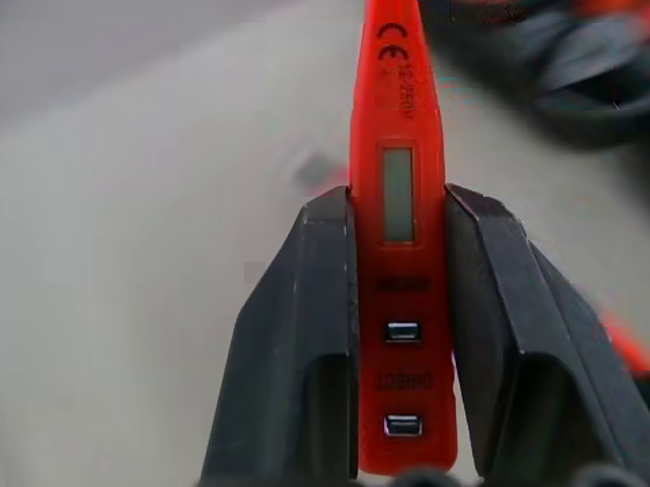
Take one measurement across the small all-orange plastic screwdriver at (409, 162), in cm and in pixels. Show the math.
Physical span ≈ 1.5 cm
Edge pixels: (350, 164), (443, 161)
Apparent span = √((443 - 350)² + (164 - 161)²) = 93 px
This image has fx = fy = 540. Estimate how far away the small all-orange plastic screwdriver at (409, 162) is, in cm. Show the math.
Depth = focal length · physical span / apparent span = 540 · 1.5 / 93 = 8.7 cm
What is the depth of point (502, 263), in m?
0.068
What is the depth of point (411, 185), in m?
0.088
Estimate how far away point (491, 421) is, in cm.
6.4
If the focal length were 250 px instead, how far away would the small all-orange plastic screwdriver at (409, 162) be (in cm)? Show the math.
Depth = focal length · physical span / apparent span = 250 · 1.5 / 93 = 4.0 cm
